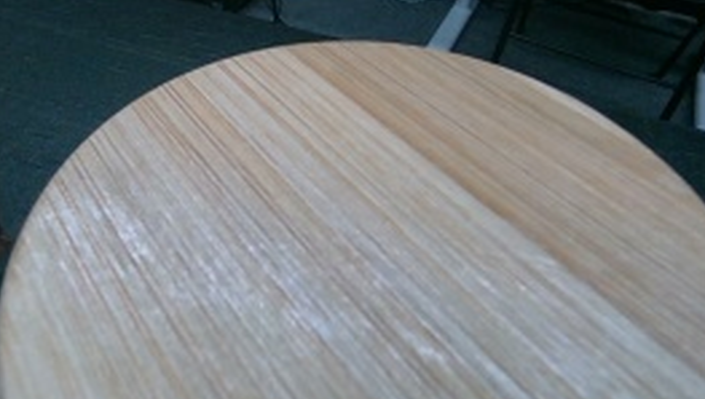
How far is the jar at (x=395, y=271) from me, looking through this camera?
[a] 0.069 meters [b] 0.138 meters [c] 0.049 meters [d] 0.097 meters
[a]

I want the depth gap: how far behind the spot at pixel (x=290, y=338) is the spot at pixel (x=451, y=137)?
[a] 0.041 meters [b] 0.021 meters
[b]

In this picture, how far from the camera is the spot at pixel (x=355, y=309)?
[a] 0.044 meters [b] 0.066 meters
[b]

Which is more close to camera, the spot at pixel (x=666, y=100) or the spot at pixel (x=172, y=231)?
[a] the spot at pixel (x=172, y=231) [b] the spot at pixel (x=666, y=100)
[a]

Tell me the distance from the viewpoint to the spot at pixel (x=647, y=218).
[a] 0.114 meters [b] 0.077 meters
[b]

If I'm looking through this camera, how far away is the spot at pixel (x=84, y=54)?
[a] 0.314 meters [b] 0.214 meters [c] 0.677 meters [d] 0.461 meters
[b]

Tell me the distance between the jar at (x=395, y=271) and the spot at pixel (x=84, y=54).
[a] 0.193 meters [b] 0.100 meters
[a]

